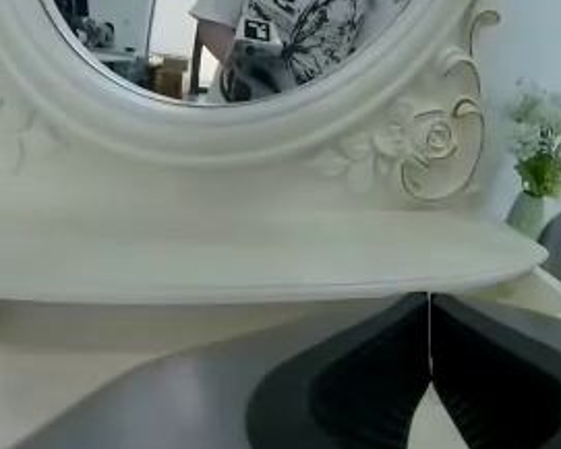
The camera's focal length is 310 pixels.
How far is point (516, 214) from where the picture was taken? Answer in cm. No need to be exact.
35 centimetres.
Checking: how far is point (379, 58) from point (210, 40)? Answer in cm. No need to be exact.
16 centimetres.
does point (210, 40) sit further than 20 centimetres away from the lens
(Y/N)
Y.
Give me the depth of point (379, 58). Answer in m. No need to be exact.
0.26 metres.
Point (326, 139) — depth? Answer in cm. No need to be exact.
30 centimetres.
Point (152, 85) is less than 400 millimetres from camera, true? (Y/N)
Y.
